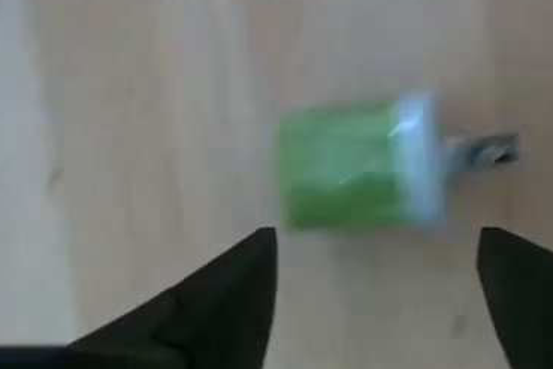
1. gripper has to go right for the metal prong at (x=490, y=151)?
yes
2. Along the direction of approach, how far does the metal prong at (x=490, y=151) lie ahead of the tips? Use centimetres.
1.2
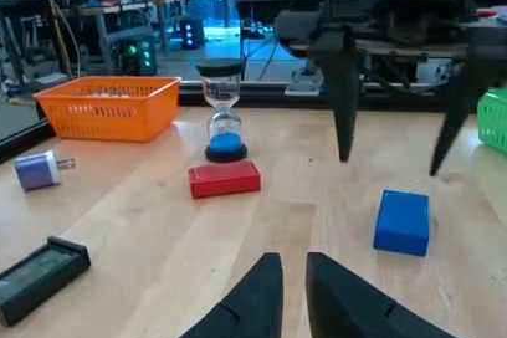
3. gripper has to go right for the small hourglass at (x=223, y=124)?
no
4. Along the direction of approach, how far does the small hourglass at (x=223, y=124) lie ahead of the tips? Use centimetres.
31.9
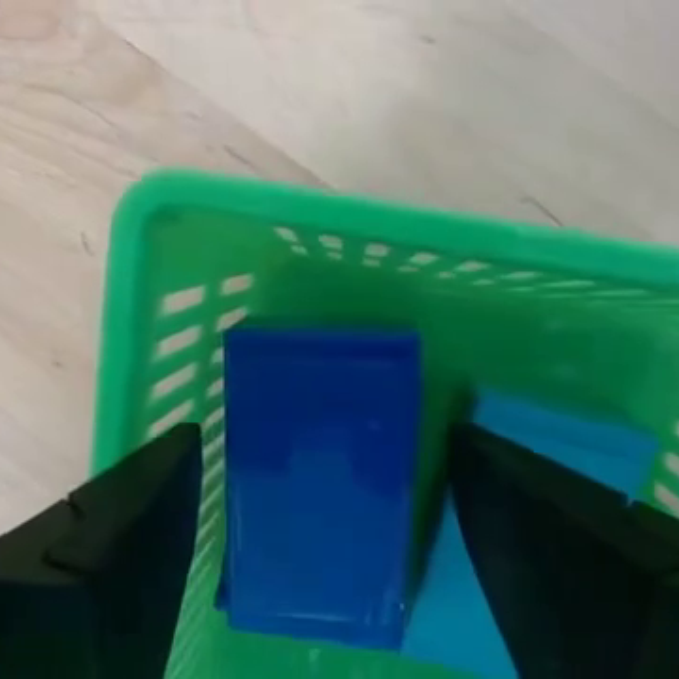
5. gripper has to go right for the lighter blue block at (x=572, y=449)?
yes
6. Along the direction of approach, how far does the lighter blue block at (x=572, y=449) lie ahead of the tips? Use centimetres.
0.8
